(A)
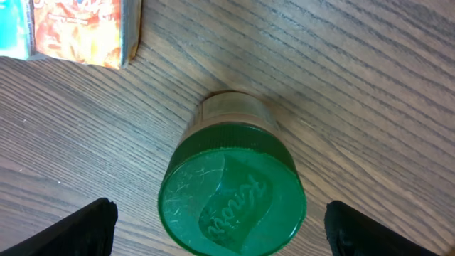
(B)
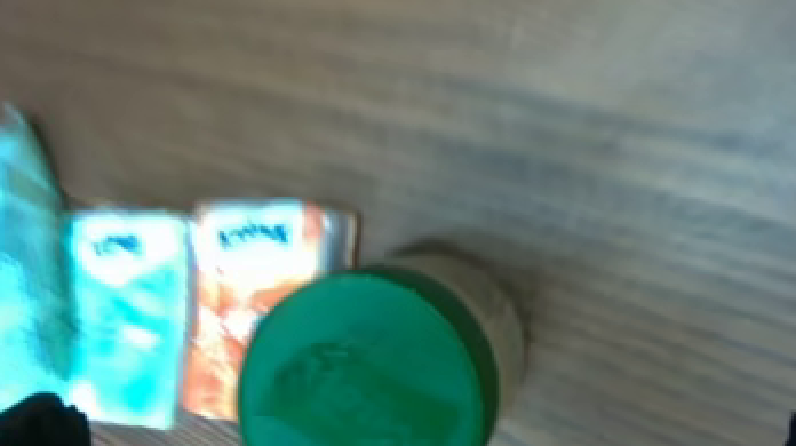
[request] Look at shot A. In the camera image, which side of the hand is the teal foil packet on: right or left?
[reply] Left
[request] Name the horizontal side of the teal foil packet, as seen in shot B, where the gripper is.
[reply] Right
